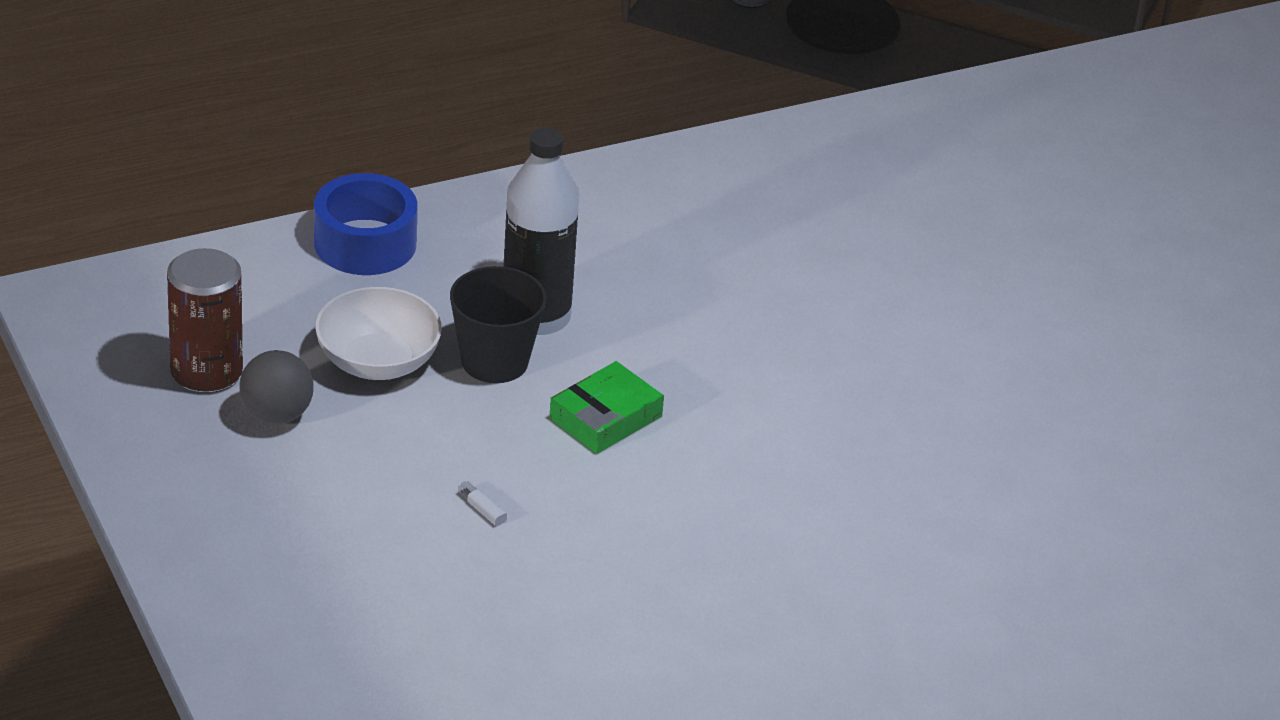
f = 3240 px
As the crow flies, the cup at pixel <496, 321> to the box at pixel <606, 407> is 0.16 metres.
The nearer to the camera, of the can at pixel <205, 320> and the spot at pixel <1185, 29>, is the can at pixel <205, 320>.
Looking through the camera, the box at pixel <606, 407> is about 2.94 metres away.
